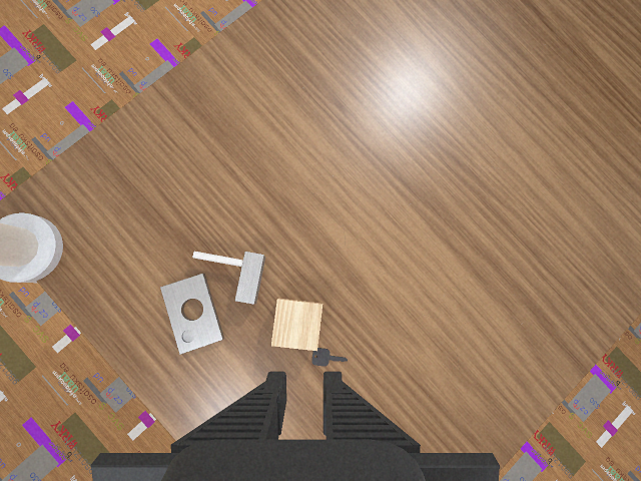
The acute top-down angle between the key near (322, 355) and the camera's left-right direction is 8 degrees.
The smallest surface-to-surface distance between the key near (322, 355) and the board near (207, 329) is 12 centimetres.
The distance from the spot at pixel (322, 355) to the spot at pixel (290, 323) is 8 centimetres.
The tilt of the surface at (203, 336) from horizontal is 0 degrees.
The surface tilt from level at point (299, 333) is 0 degrees.
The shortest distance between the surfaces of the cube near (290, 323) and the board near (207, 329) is 6 centimetres.
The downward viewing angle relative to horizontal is 81 degrees.
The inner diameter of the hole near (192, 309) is 3 centimetres.
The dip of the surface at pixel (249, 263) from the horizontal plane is 0 degrees.
